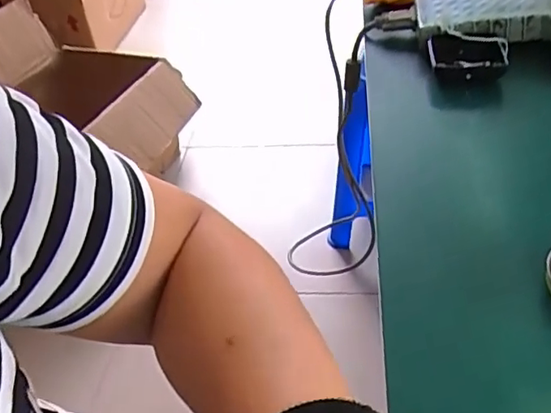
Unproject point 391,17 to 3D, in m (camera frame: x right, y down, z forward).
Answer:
(0.123, -0.199, 0.612)

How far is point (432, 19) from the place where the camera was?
1.844ft

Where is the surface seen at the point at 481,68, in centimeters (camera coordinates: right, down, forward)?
(19.1, -12.7, 53.4)

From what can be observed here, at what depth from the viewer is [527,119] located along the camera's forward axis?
525mm

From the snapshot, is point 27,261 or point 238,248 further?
point 238,248

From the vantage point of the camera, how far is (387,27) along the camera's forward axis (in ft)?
2.008

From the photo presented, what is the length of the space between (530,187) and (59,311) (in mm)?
473

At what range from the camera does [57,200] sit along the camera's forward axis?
26.1 centimetres

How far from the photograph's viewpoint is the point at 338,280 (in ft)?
4.289

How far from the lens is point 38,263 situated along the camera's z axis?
0.832ft

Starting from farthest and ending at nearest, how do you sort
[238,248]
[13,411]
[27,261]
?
[238,248]
[27,261]
[13,411]

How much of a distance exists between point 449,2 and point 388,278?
31.4 cm

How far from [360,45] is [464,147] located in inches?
6.25

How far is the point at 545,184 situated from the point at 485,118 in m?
0.105

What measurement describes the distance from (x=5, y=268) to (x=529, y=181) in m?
0.494

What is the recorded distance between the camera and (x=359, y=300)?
133.5 centimetres

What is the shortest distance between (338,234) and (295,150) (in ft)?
1.682

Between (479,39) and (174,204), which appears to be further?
(479,39)

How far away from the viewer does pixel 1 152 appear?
236 mm

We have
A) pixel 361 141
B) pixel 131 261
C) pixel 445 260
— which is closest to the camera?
pixel 131 261

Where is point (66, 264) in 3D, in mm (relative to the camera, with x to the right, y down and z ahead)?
(-91, 26, 260)

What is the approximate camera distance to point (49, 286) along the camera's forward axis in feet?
0.851

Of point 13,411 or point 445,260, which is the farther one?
point 445,260
